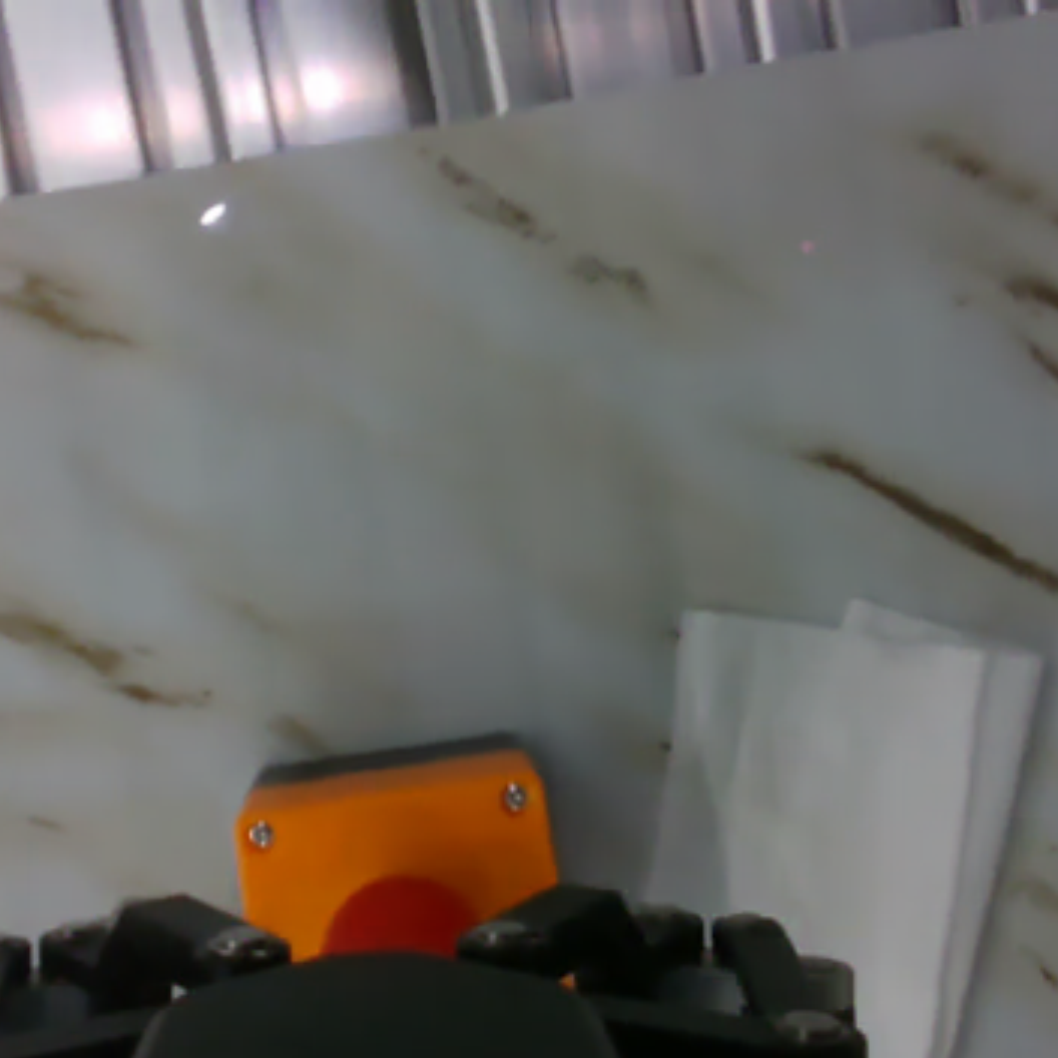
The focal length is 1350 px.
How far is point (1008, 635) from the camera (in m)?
0.40
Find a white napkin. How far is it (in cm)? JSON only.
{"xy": [852, 725], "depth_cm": 39.9}
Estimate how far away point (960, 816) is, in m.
0.40
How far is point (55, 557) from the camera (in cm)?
39.7
